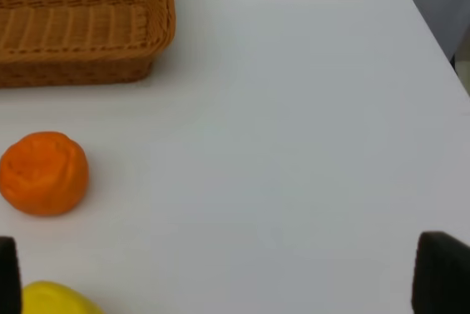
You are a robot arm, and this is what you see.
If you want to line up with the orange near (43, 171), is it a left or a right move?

left

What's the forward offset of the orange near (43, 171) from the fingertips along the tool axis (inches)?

10.9 inches

